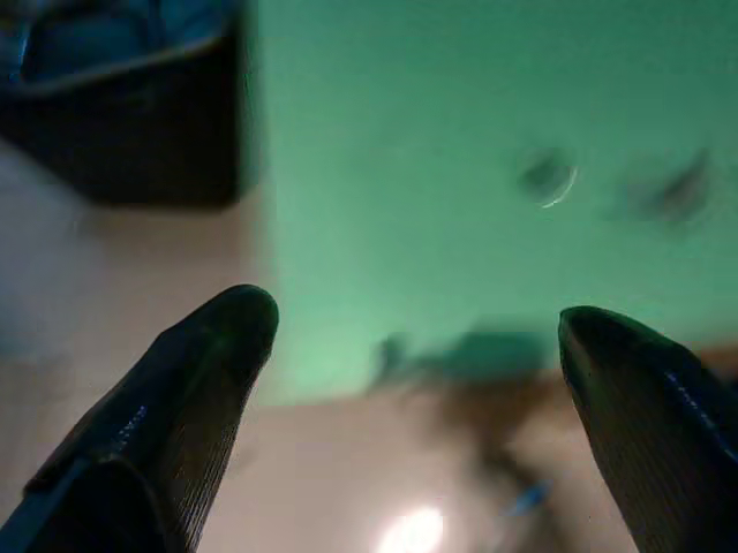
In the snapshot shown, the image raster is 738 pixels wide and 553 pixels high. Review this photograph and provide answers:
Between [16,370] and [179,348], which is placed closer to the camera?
[179,348]

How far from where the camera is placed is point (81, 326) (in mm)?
868

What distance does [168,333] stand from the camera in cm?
7.6

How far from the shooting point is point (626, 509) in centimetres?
7.7

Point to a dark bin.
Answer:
(117, 104)

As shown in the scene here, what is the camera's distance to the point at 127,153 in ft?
2.589

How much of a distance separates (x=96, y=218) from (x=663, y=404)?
3.550 ft

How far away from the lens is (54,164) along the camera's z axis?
82.7cm

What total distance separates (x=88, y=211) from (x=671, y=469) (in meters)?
1.107

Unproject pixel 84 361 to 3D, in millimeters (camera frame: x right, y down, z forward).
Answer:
(-536, 146, 849)

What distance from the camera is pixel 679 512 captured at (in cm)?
6.4

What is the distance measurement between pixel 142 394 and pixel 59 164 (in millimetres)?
961

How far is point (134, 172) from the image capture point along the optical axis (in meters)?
0.824

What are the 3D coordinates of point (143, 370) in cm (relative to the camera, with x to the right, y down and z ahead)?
(-3.4, 1.3, 6.8)

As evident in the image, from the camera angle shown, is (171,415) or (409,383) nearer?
(171,415)

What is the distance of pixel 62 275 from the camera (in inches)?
35.65

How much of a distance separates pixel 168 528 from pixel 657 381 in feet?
0.239

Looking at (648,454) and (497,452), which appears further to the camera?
(497,452)
